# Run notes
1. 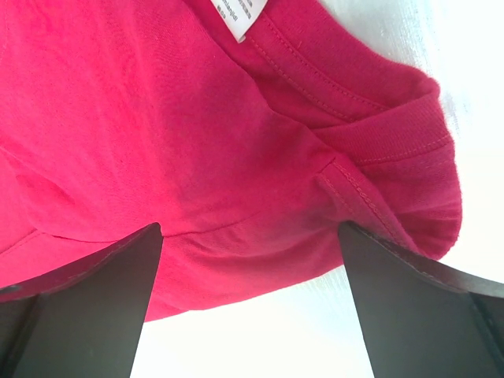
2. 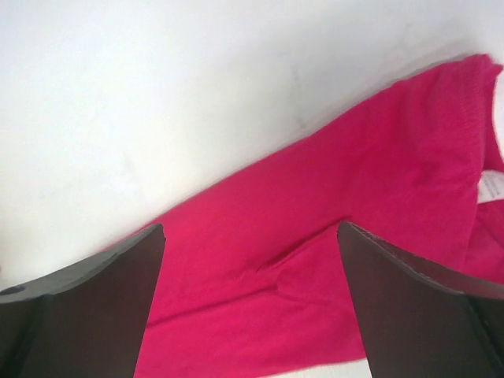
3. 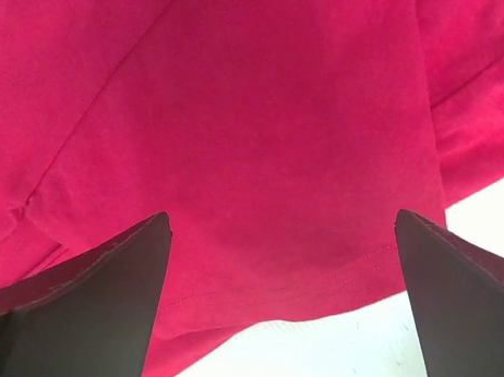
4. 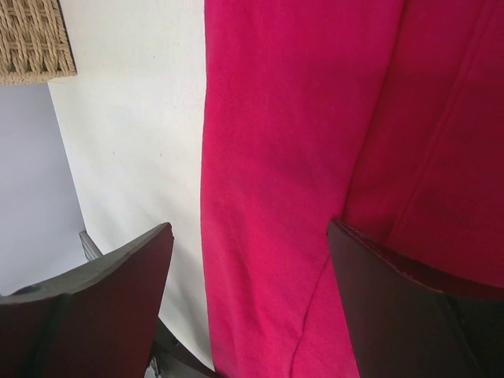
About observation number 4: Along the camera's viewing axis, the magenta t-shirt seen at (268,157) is 167mm out.
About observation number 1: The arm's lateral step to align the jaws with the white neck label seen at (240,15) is 3mm left.
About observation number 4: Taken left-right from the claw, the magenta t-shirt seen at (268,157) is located 10mm right.
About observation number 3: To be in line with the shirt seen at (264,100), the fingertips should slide 7mm left.
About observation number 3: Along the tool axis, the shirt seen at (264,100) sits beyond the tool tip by 57mm.
